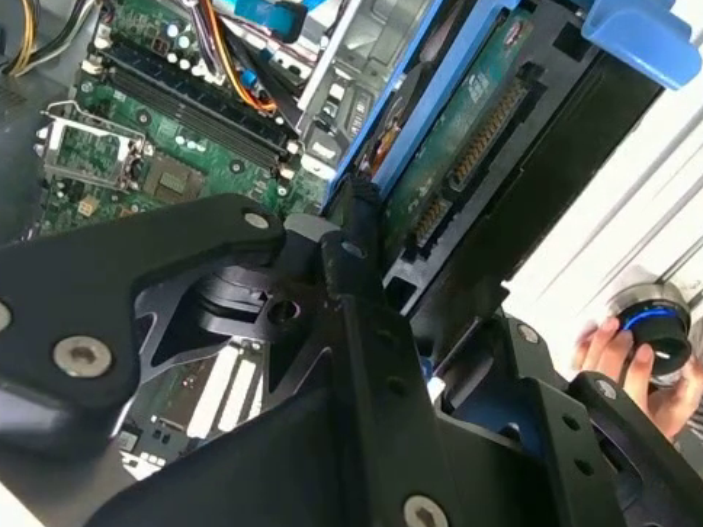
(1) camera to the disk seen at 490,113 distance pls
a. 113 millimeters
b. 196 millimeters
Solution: a
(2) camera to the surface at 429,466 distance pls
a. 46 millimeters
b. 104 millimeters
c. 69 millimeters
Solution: c
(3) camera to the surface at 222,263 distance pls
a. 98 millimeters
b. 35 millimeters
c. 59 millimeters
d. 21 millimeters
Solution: a
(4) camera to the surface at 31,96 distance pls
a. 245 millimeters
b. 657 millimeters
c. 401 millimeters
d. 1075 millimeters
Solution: c
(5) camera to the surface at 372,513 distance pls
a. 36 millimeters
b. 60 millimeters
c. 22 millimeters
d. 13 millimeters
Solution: b
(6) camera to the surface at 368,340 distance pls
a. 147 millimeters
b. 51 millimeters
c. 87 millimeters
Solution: c
